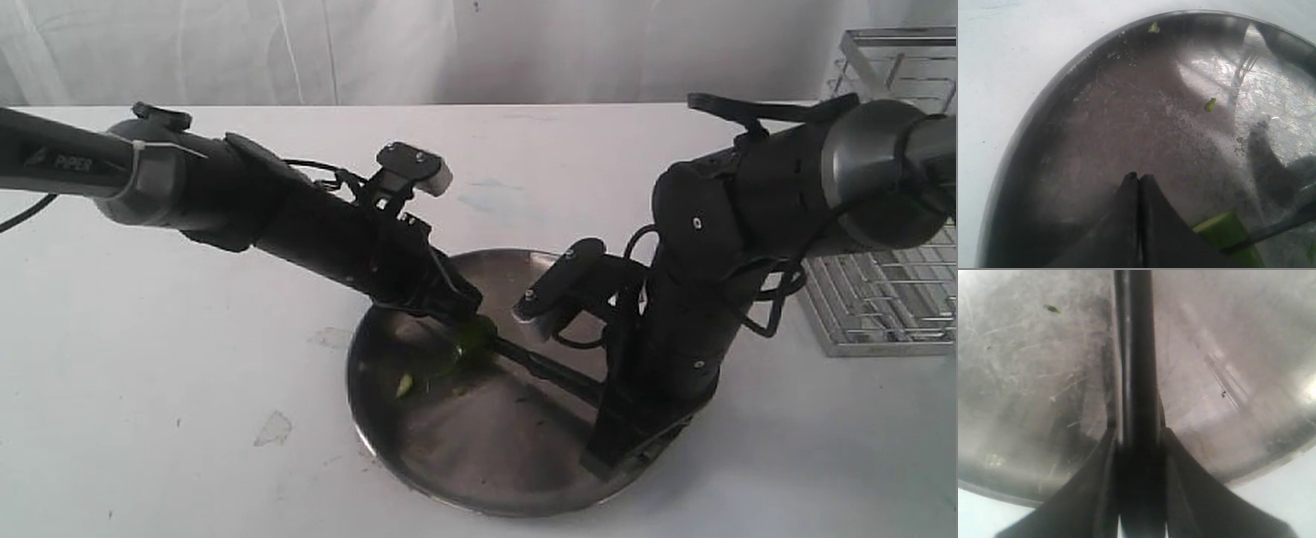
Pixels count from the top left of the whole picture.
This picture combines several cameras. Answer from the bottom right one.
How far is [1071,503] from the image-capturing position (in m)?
0.071

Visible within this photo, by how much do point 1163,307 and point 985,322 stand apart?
6.9 centimetres

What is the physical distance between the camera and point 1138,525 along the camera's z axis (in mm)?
105

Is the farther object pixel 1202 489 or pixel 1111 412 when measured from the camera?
pixel 1111 412

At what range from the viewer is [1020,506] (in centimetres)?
12.9

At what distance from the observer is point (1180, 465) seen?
8.9cm

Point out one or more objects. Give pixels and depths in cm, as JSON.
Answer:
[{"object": "knife", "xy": [1135, 347], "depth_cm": 10.2}]

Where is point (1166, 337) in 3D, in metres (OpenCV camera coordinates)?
(0.012, -0.027, 0.114)

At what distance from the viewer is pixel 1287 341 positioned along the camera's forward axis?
118 millimetres

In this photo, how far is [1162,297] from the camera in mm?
109

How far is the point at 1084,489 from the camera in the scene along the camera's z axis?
7.8 cm

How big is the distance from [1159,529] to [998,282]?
0.109 m

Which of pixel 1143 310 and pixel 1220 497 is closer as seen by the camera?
pixel 1220 497

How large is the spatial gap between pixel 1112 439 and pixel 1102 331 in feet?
0.141

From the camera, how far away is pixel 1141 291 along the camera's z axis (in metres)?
0.101

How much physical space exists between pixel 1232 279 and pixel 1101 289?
0.172 feet

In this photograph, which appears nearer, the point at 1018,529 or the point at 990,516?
the point at 1018,529

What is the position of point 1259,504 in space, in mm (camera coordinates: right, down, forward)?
(60, 49, 141)
